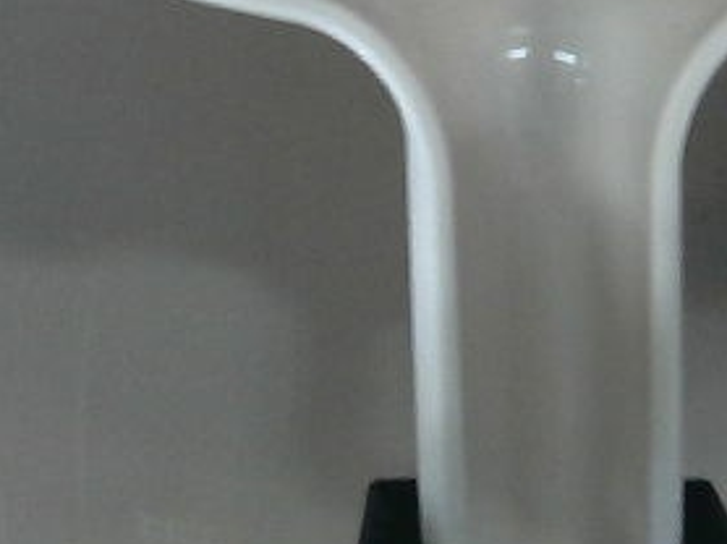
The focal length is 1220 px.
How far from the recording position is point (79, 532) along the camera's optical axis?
0.759 feet

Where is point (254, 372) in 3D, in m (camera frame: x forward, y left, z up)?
(0.220, 0.019, -0.018)

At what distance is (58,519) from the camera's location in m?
0.23

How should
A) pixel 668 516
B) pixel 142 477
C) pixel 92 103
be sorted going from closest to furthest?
pixel 668 516
pixel 92 103
pixel 142 477

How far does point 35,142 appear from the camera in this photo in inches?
8.11

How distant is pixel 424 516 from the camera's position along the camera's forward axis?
0.14 metres

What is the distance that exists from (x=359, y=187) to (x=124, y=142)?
0.130ft

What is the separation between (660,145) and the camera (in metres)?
0.14

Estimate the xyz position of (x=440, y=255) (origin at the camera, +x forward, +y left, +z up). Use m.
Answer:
(0.139, -0.009, 0.002)

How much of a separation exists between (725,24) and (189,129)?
0.326 ft

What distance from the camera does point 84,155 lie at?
8.13 inches

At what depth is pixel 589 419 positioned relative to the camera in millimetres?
146

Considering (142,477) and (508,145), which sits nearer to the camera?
(508,145)

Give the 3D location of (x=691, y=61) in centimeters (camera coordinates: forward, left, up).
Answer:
(13.5, -3.7, 2.4)

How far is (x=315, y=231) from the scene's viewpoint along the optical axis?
21.1 centimetres

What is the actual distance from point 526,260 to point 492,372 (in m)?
0.01

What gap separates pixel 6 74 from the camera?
202 millimetres

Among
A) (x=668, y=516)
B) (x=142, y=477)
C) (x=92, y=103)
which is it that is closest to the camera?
(x=668, y=516)

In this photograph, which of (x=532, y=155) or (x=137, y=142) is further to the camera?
(x=137, y=142)

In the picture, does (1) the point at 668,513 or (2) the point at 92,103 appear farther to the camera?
(2) the point at 92,103

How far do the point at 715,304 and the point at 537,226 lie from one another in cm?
8.4

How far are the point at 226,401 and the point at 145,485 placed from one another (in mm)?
23

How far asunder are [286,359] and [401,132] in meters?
0.05
